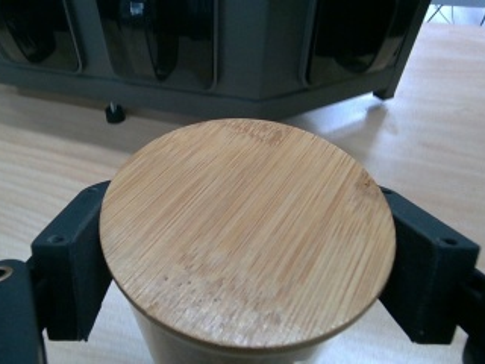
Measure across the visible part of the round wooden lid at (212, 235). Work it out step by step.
Actual size ≈ 6.2 cm
Opposite edges: (100, 235), (393, 235)
Size in the image = 393 - 100 = 293 px
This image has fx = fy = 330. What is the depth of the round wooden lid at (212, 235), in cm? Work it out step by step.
Depth = focal length · actual size / size in the image = 330 · 6.2 / 293 = 7.0 cm
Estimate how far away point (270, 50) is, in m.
0.201
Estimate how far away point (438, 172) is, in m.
0.228
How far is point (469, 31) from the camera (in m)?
0.394
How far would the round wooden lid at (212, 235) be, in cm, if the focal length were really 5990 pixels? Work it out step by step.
Depth = focal length · actual size / size in the image = 5990 · 6.2 / 293 = 126.8 cm
